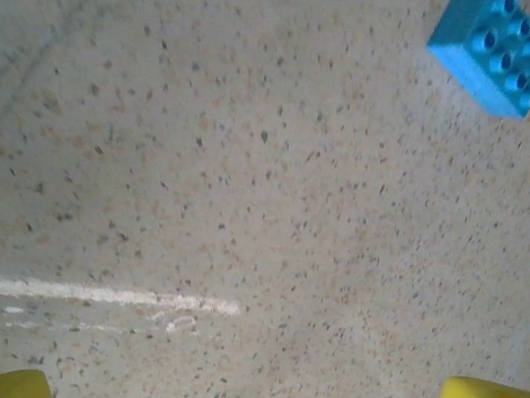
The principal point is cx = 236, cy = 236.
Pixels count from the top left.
Prompt: Could you estimate how far the white scratch is from the gripper's fingertips in each direction? Please give signed x, y, z in metres, where the axes are x forward, y right, z up.
Response: (0.069, -0.060, 0.012)

